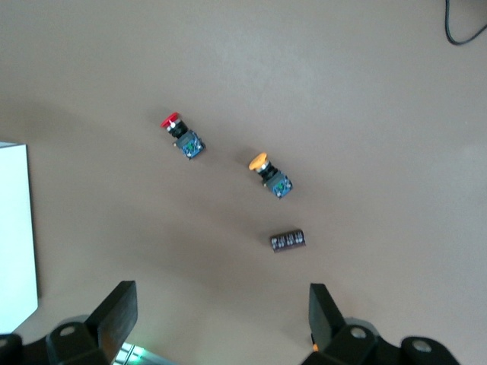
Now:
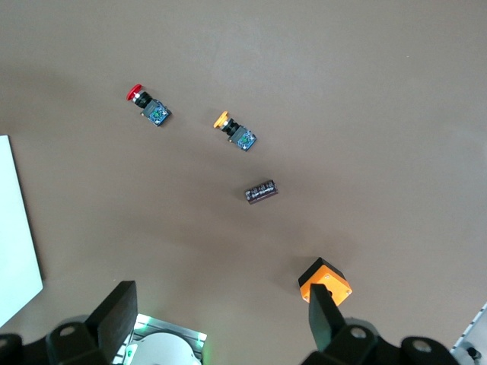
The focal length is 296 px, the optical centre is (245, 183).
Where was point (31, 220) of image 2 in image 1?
[36, 235]
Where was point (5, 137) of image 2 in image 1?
[23, 146]
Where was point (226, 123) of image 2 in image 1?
[264, 167]
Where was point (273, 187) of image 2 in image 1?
[302, 239]
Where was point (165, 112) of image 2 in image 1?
[199, 146]
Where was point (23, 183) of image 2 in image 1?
[34, 196]
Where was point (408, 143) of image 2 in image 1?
[451, 211]
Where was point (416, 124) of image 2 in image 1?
[463, 193]
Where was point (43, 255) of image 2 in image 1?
[44, 272]
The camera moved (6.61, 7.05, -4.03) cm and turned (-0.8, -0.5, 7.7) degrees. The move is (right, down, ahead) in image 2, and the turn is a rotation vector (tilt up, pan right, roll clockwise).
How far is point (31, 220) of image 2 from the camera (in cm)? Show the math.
Same point in image 1: (36, 235)
Lens distortion: small
With the camera's turn undone = (36, 235) rotated by (0.8, 0.5, -7.7) degrees = (49, 258)
Shift in y = 258 - 220 = 38 px
Pixels from centre = 258 - 183 = 75 px
Depth = (focal length × move down - pixels from centre × move ahead) / shift = (296 × 7.05 - 75 × (-4.03)) / 38 = (2086.8 - (-302.25)) / 38 = 2389.05 / 38 = 62.9 cm
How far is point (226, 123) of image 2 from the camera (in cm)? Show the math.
Same point in image 1: (264, 167)
Lens distortion: small
With the camera's turn undone = (264, 167) rotated by (0.8, 0.5, -7.7) degrees = (264, 160)
Shift in x = 264 - 226 = 38 px
Pixels from centre = 264 - 245 = 19 px
Depth = (focal length × move right - pixels from centre × move ahead) / shift = (296 × 6.61 - 19 × (-4.03)) / 38 = (1956.56 - (-76.57)) / 38 = 2033.13 / 38 = 53.5 cm
